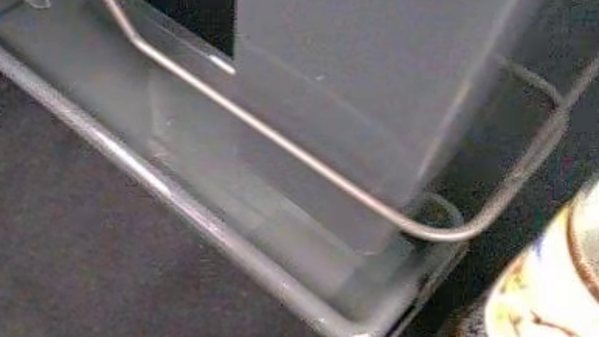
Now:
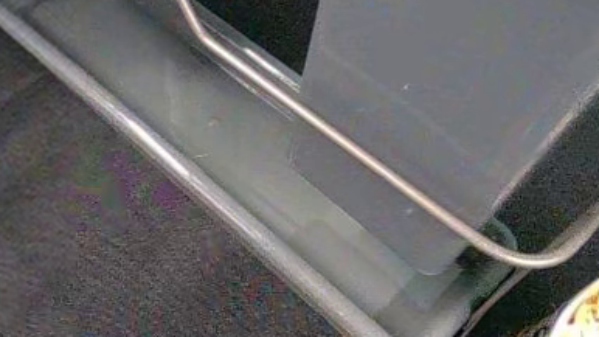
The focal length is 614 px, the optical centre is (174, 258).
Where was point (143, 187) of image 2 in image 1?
[105, 187]
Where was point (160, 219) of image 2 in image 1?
[123, 217]
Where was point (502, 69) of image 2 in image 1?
[397, 58]
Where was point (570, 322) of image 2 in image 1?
[501, 292]
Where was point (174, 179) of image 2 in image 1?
[134, 178]
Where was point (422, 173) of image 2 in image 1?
[349, 158]
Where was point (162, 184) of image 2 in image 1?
[123, 183]
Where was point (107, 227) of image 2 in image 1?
[73, 228]
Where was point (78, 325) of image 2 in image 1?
[48, 323]
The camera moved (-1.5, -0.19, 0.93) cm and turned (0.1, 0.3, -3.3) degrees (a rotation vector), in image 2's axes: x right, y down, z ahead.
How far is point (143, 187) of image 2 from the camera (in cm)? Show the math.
Same point in image 1: (105, 187)
Lens distortion: small
With the camera's turn undone = (105, 187) rotated by (-0.1, -0.3, 3.3) degrees = (106, 184)
Parallax in x = 106 - 143 = -37 px
Pixels from centre = 106 - 174 = -68 px
Depth = (focal length * move right - pixels from centre * move ahead) / parallax = (614 * (-1.5) - (-68) * 0.93) / (-37) = (-921 - (-63.24)) / (-37) = -857.76 / (-37) = 23.2 cm
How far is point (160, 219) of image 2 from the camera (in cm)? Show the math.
Same point in image 1: (123, 217)
Lens distortion: small
With the camera's turn undone = (123, 217) rotated by (-0.1, -0.3, 3.3) degrees = (122, 215)
Parallax in x = 122 - 160 = -38 px
Pixels from centre = 122 - 174 = -52 px
Depth = (focal length * move right - pixels from centre * move ahead) / parallax = (614 * (-1.5) - (-52) * 0.93) / (-38) = (-921 - (-48.36)) / (-38) = -872.64 / (-38) = 23.0 cm
